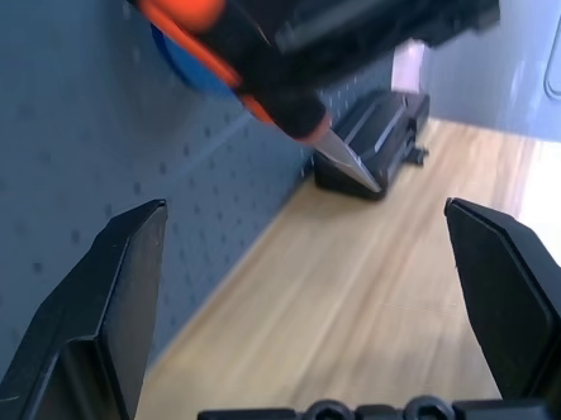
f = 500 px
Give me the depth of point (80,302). 9 centimetres, roughly.
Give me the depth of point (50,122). 22 centimetres, roughly.
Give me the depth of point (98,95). 24 centimetres, roughly.
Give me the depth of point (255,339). 38 centimetres, roughly.
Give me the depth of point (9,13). 19 centimetres, roughly.
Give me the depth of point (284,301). 41 centimetres, roughly.
